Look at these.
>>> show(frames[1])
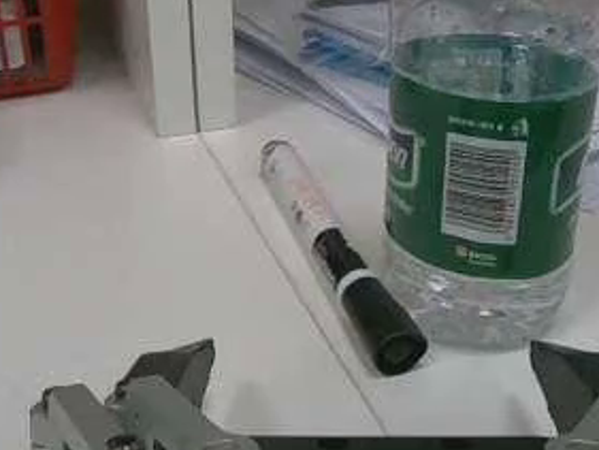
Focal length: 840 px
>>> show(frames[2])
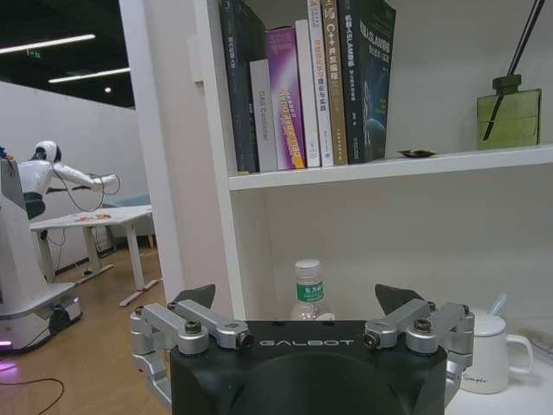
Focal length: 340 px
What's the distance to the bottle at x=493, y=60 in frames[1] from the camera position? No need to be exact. 20 centimetres
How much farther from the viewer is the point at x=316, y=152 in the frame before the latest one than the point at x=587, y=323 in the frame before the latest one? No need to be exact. 11 centimetres
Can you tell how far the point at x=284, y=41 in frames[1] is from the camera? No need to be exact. 43 centimetres
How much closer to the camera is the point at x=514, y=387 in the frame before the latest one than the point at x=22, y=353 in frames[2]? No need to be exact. 197 centimetres
